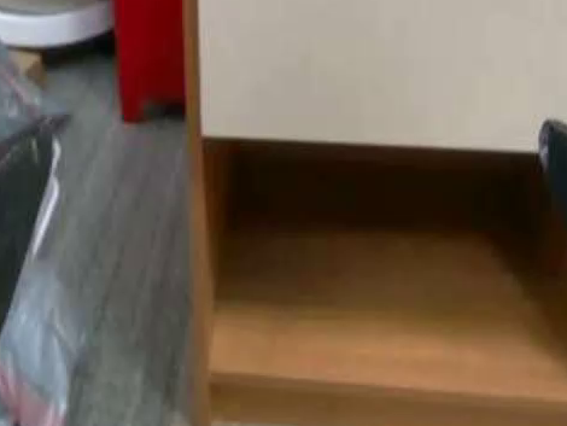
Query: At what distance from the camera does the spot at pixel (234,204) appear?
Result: Approx. 74.2 centimetres
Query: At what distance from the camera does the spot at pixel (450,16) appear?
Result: Approx. 39.3 centimetres
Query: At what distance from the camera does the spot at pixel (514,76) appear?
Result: Approx. 41.4 centimetres
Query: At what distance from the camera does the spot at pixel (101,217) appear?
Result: Approx. 83.8 centimetres
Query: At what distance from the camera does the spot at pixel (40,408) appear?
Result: Approx. 54.0 centimetres
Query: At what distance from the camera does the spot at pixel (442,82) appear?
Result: Approx. 41.8 centimetres
